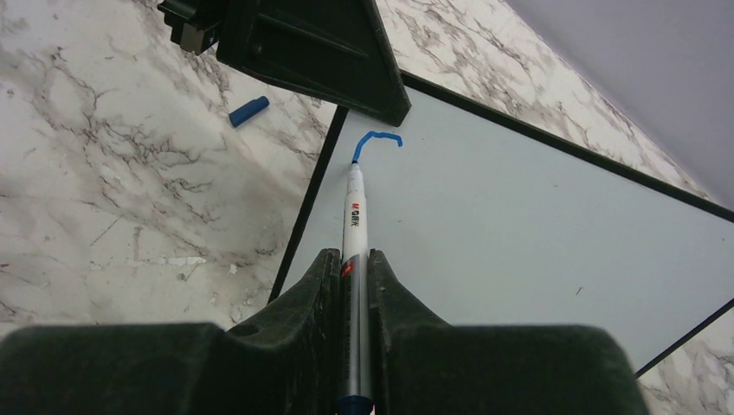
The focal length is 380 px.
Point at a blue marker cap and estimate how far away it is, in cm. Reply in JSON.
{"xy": [258, 104], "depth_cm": 35.0}
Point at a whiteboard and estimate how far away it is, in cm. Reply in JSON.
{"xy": [526, 239], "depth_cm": 22.6}
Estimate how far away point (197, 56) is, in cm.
35.3
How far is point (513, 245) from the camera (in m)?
0.228
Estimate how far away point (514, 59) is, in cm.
51.3
